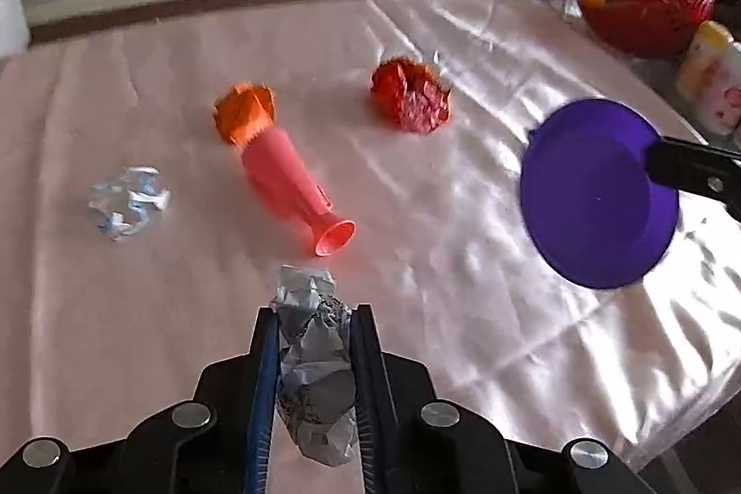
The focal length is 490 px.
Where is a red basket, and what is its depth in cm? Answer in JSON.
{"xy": [646, 0], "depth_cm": 45.8}
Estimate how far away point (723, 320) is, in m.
0.263
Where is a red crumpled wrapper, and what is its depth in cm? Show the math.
Location: (410, 97)
Opposite edges: (370, 92), (450, 98)
Apparent size = sqrt((450 - 370)^2 + (98 - 92)^2) = 80 px
Physical size: about 6.5 cm
Distance = focal length * physical size / apparent size = 490 * 6.5 / 80 = 39.8 cm
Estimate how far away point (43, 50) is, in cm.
45.5
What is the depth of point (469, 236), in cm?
31.3
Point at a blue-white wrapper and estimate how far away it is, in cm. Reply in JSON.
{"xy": [129, 199], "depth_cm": 29.5}
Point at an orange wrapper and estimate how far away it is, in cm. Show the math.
Location: (242, 108)
Opposite edges: (218, 133), (272, 91)
Apparent size = sqrt((272 - 218)^2 + (133 - 91)^2) = 68 px
Physical size: about 5.2 cm
Distance = focal length * physical size / apparent size = 490 * 5.2 / 68 = 37.5 cm
